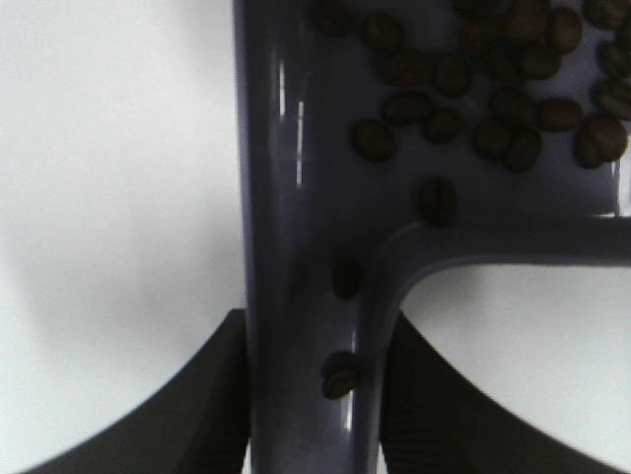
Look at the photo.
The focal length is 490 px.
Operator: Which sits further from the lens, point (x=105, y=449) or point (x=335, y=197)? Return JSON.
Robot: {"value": "point (x=335, y=197)"}
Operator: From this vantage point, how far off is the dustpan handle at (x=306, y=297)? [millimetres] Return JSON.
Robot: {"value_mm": 130}
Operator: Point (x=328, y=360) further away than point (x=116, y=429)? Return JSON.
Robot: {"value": true}
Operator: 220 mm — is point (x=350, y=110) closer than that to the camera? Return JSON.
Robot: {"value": true}
